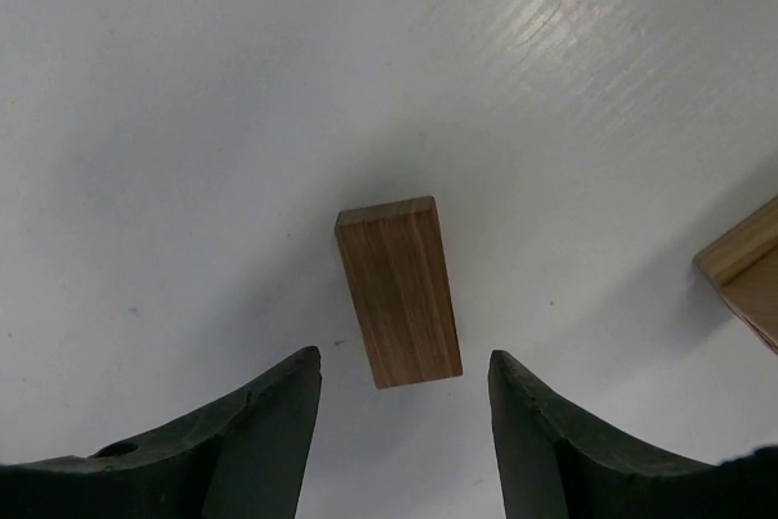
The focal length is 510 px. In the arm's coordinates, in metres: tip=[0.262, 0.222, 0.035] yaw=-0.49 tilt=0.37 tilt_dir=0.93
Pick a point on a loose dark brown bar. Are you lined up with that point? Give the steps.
Loose dark brown bar: pixel (399, 291)
Where the gripper would land: (401, 336)
Offset right in the image ≈ 0.000 m
Offset up in the image ≈ 0.016 m
Image right, in the arm's axes = (cos(yaw), sin(yaw)) = (cos(-0.49), sin(-0.49)) = (0.882, -0.471)
Image up, in the arm's axes = (-sin(yaw), cos(yaw)) = (0.471, 0.882)
Move = offset right * image right + offset up * image up = 0.000 * (0.882, -0.471) + 0.016 * (0.471, 0.882) = (0.008, 0.014) m
Goal = tip + move = (0.262, 0.222) + (0.008, 0.014) = (0.270, 0.236) m
Length of the move = sqrt(0.008^2 + 0.014^2) = 0.016 m
Lined up (within 0.02 m)? 0.016 < 0.02, so yes
